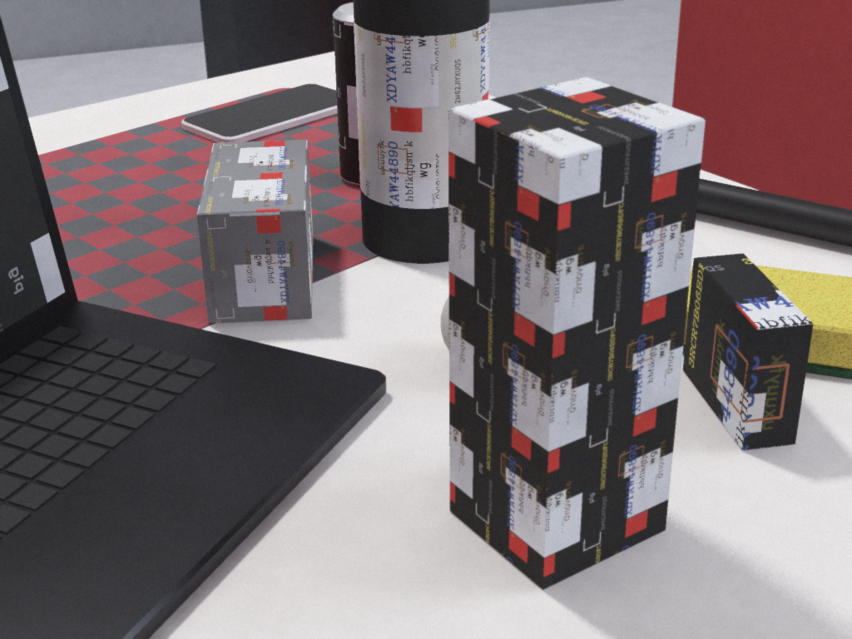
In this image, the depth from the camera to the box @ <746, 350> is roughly 61.7 cm.
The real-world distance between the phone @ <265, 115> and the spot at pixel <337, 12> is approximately 20.5 cm.
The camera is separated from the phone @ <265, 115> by 109.6 cm.
